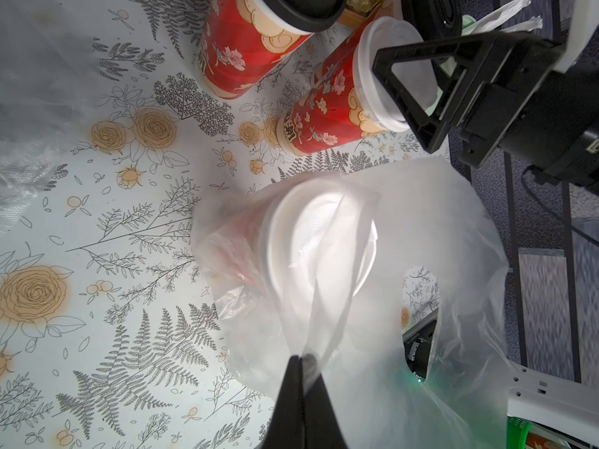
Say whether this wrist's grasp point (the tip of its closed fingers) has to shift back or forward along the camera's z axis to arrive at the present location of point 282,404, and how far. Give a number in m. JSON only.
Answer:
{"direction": "back", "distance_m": 0.025}

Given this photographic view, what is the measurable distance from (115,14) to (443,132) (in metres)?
0.317

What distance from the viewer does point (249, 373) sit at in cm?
30.5

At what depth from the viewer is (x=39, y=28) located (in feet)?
0.705

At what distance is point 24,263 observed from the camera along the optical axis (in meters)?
0.208

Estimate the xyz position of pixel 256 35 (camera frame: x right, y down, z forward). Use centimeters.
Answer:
(-3.2, -13.3, 18.8)

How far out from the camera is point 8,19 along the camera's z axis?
20.4 cm

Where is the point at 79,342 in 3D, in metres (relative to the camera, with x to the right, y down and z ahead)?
(-0.199, 0.100, 0.227)

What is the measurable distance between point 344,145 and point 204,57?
24.5 cm

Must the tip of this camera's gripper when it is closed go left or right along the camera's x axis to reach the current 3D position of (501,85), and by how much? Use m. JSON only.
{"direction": "right", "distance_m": 0.116}

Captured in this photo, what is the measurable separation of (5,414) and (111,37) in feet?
1.048

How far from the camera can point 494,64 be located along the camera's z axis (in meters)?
0.138

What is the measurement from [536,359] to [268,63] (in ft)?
2.777

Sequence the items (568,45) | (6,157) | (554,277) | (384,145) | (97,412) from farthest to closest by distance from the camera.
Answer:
(554,277)
(384,145)
(97,412)
(6,157)
(568,45)

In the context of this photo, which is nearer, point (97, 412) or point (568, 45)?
point (568, 45)

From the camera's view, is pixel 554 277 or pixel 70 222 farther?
pixel 554 277

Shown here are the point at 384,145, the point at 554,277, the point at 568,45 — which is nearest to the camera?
the point at 568,45

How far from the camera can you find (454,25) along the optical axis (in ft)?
0.837

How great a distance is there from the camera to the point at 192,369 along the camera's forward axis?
0.924ft

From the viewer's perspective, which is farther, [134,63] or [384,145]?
[384,145]

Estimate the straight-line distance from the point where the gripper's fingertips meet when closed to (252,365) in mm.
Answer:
237

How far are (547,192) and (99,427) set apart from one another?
0.825 m

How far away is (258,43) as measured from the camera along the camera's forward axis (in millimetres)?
196

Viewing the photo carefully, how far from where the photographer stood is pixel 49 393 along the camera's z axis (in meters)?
0.216

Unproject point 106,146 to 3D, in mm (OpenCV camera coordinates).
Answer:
(-185, -70, 240)

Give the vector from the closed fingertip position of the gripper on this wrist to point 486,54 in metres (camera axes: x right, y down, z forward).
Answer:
(0.103, -0.138, 0.043)

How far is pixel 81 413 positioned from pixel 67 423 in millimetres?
11
